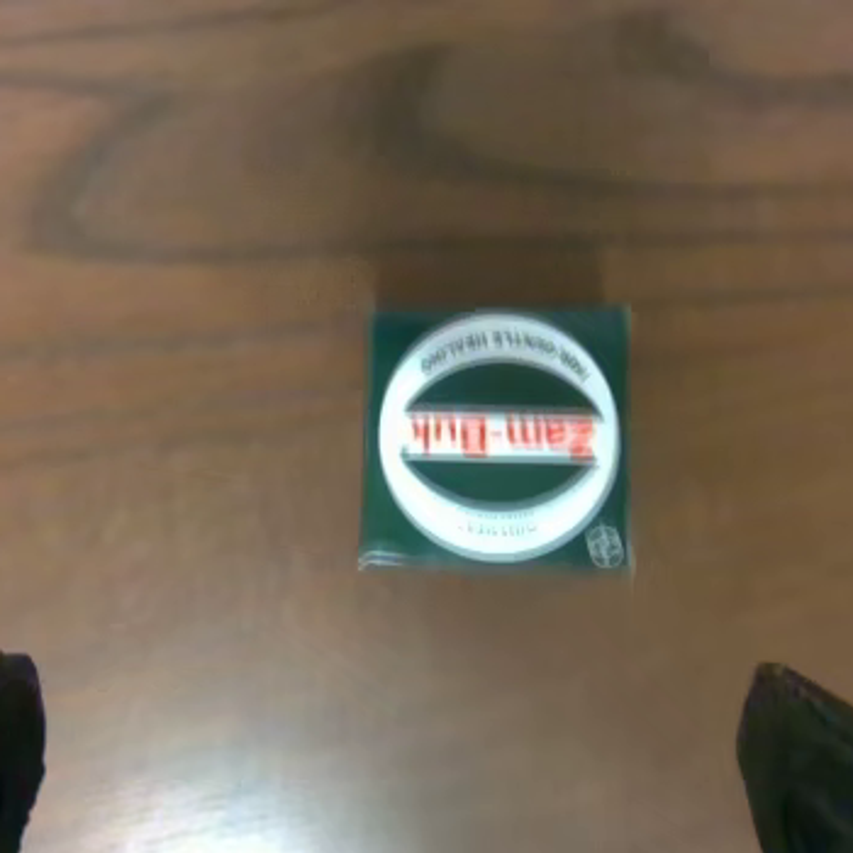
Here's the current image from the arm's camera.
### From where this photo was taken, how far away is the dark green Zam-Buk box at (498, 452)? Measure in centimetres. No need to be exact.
19 centimetres

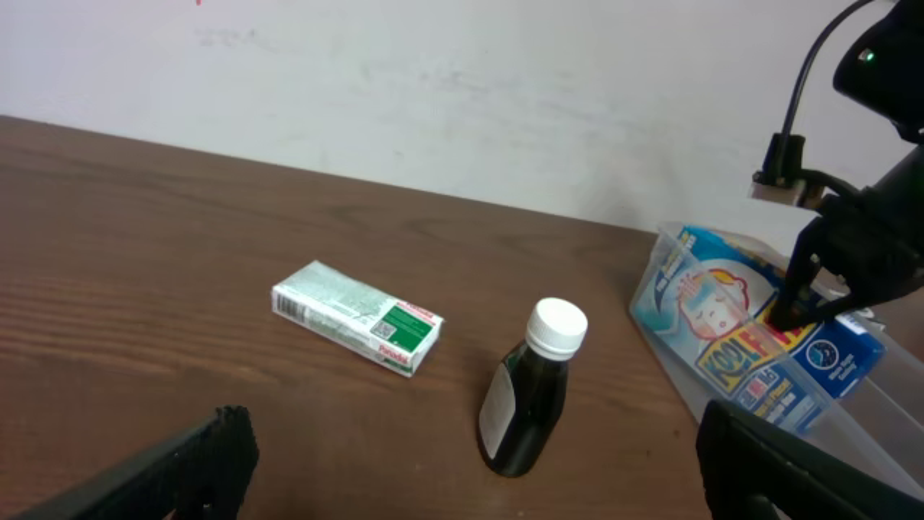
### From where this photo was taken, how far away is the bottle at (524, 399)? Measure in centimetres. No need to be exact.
26 centimetres

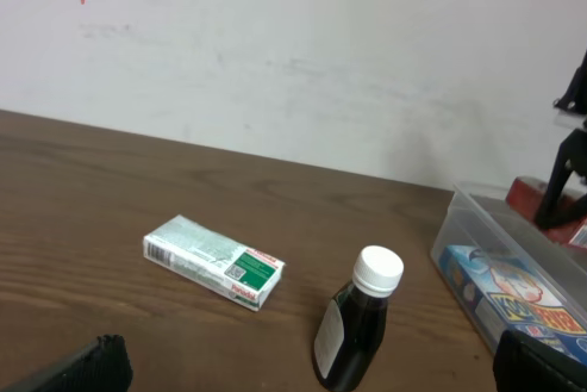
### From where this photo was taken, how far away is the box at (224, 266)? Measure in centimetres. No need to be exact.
33 centimetres

